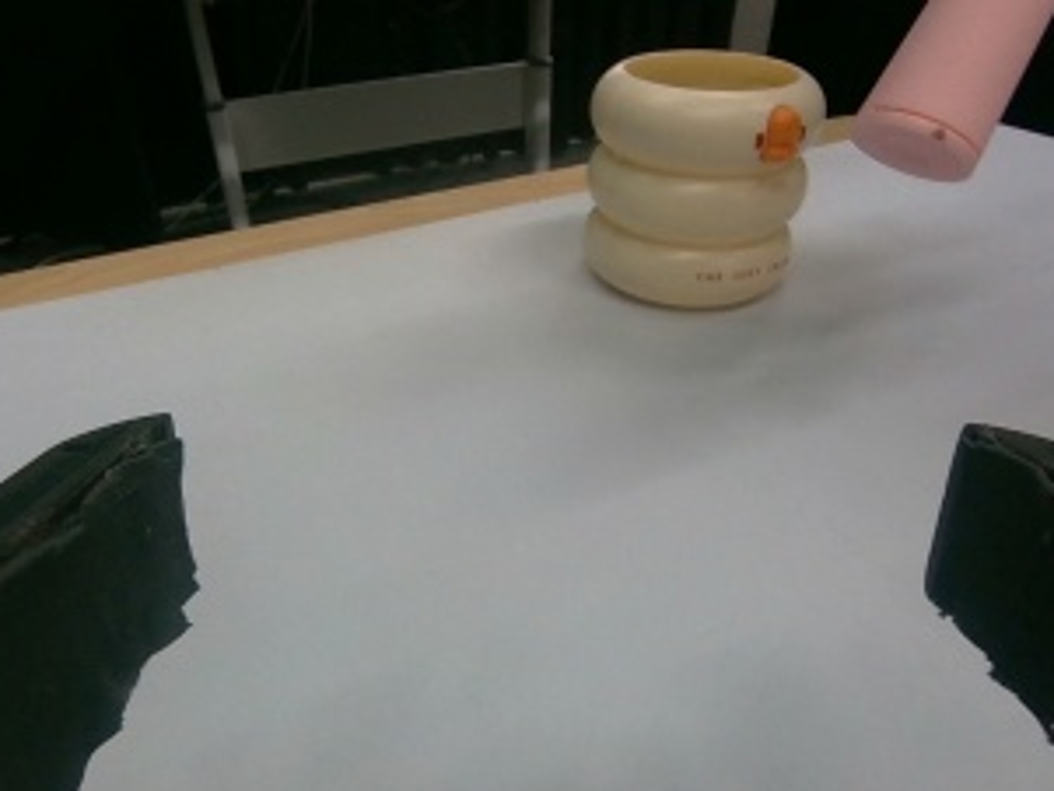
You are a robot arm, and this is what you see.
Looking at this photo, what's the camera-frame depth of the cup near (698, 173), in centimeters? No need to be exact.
32 centimeters
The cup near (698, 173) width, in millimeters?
96 millimeters
